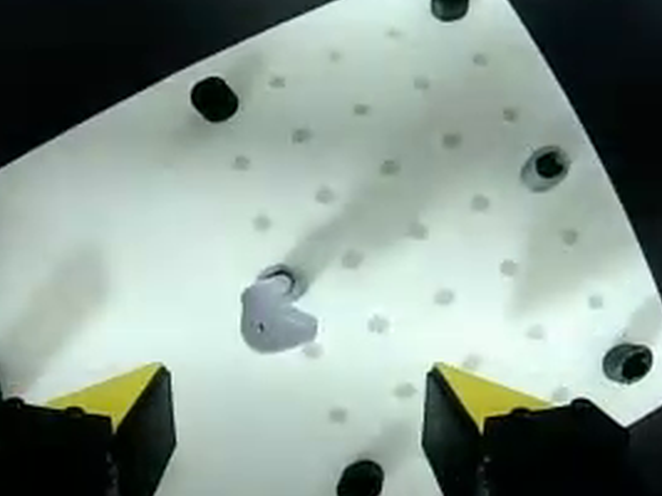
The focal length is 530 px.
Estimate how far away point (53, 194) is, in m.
0.17
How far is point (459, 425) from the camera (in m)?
0.09
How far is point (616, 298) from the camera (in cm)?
13.2
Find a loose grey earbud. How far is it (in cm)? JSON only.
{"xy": [273, 313], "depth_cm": 11.6}
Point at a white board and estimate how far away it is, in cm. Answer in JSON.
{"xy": [395, 155], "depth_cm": 15.2}
